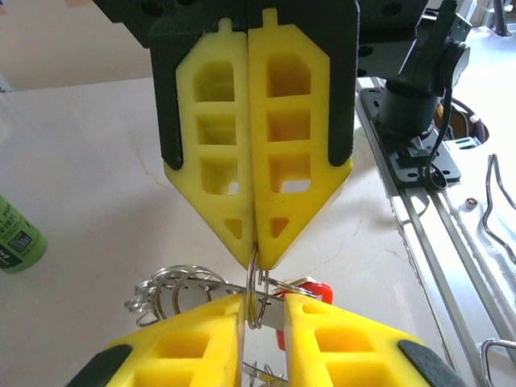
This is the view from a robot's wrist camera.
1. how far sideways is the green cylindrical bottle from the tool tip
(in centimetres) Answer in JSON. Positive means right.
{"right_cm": -24}
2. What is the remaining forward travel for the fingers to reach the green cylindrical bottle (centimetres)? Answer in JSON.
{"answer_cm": 19}
